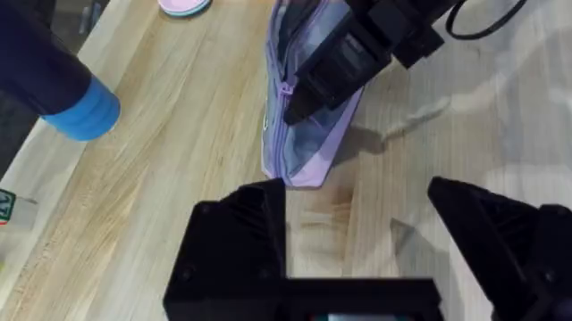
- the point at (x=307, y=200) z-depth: 331 mm
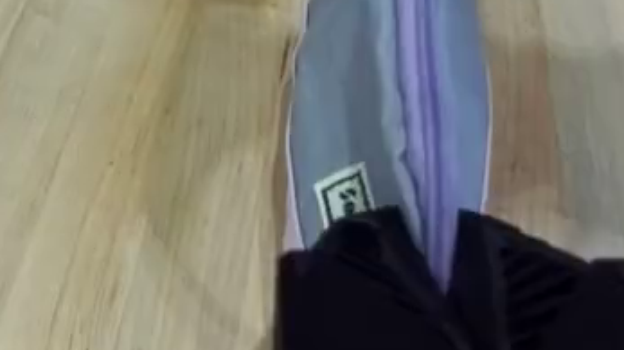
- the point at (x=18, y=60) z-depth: 311 mm
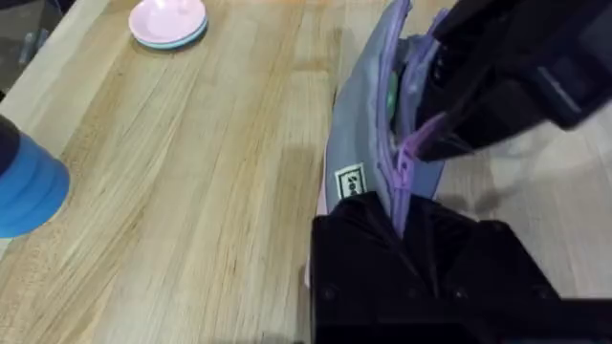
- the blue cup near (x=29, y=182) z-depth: 248 mm
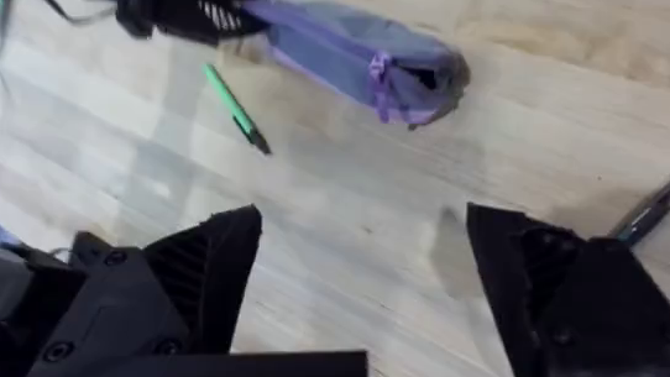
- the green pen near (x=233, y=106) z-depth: 526 mm
